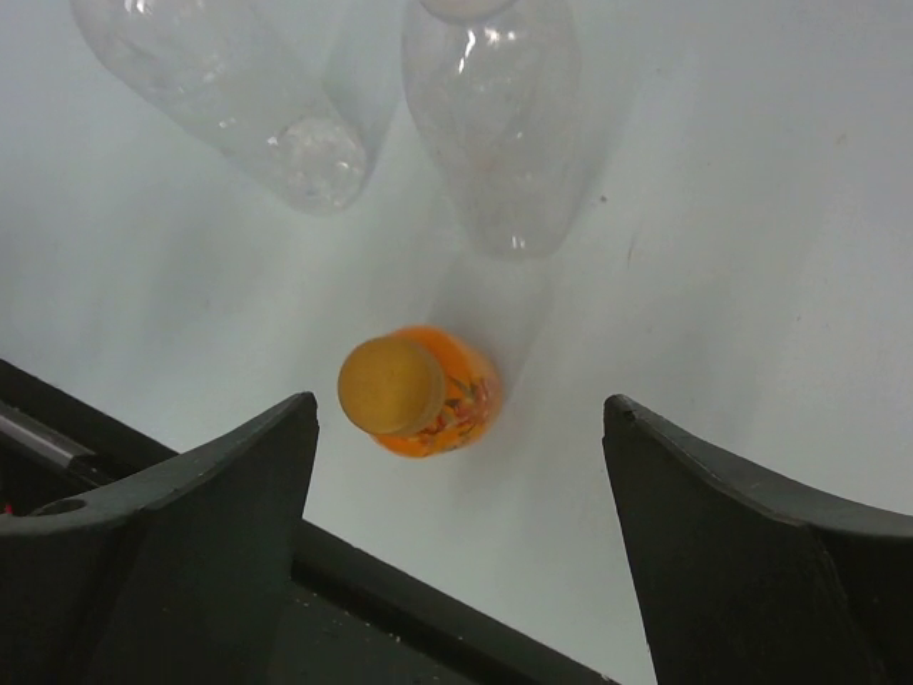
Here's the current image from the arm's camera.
Prompt: When the bottle at (204, 60) and the cap at (391, 388) are slid together sideways, which edge of the cap at (391, 388) makes contact, left or right?
Response: left

Prompt: With y measured upward from the image's bottom edge, is the y of the cap at (391, 388) greater than the y of the bottle at (204, 60)?
Response: no

Prompt: If detections are sorted by top-left-origin y in ascending order, which comes first, the bottle at (204, 60) or the cap at (391, 388)?
Response: the bottle

Prompt: If a tracker's offset is estimated x minus true x (rightward positive), and it put the estimate on the cap at (391, 388) when the truth was the bottle at (204, 60), is the offset positive or negative?
Response: positive

